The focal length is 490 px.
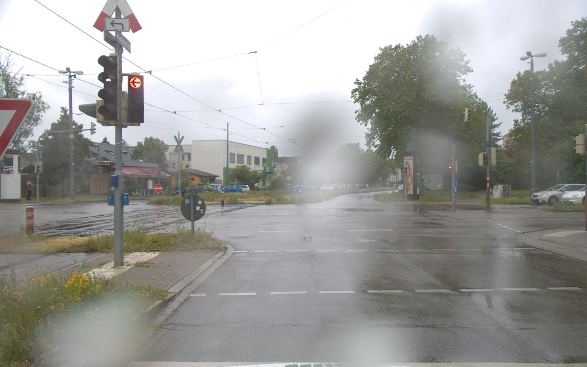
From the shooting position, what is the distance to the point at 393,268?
343 inches

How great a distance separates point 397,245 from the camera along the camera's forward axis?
1197 centimetres

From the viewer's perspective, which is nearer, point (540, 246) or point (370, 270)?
point (370, 270)

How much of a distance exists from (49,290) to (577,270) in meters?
8.30

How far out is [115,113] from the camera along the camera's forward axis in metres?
8.52

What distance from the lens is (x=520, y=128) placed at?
44867mm

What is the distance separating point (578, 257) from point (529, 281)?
355cm

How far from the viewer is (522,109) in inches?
1602

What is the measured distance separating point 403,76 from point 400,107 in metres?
5.12

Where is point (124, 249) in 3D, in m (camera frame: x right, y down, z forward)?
(-3.67, 1.38, 10.42)

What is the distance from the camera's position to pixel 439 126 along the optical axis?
49.7m

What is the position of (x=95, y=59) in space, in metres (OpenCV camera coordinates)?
(-3.56, -2.02, 8.65)

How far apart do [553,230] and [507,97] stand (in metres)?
26.6

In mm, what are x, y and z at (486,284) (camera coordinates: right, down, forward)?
(2854, 1503, 7466)

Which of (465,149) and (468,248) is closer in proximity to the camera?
(468,248)

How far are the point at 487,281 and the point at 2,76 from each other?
50.8 m

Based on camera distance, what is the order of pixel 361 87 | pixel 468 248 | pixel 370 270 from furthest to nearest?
pixel 361 87
pixel 468 248
pixel 370 270

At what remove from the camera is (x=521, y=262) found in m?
9.50

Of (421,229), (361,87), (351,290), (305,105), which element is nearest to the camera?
(351,290)

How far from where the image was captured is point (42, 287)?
4523mm

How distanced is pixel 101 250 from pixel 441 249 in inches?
301

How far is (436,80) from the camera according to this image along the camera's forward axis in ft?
157
